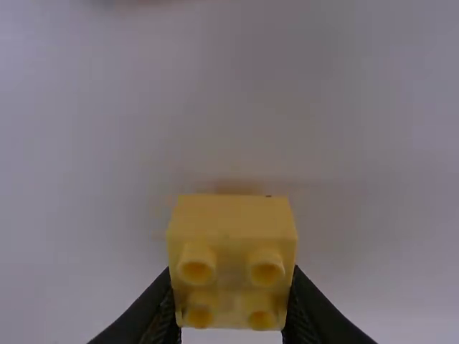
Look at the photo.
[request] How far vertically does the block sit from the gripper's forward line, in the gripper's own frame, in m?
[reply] Up: 0.028 meters.
